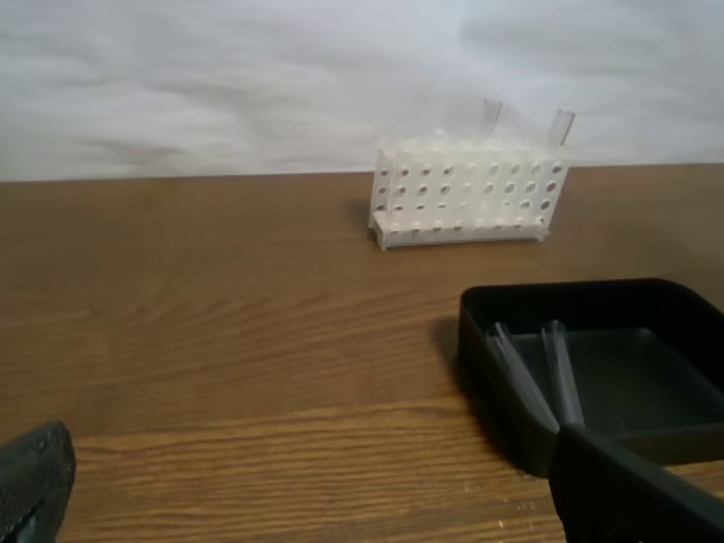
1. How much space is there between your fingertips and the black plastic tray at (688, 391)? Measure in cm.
That's about 35.3 centimetres.
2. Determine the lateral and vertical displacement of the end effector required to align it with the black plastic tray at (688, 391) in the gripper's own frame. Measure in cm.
Move the gripper 25.5 centimetres right and 14.5 centimetres down.
